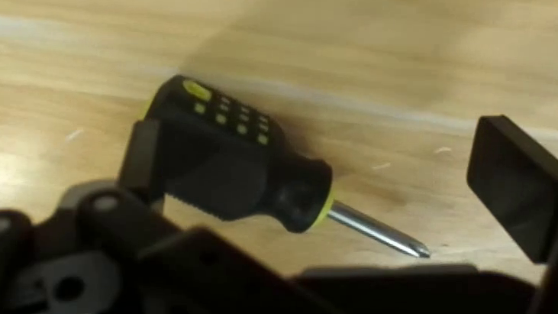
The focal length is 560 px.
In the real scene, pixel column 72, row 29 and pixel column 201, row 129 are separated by 6.1 cm, point to point.
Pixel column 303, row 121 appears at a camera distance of 18.7 cm.
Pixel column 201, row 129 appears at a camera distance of 15.8 cm.
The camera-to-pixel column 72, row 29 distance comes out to 17.8 cm.
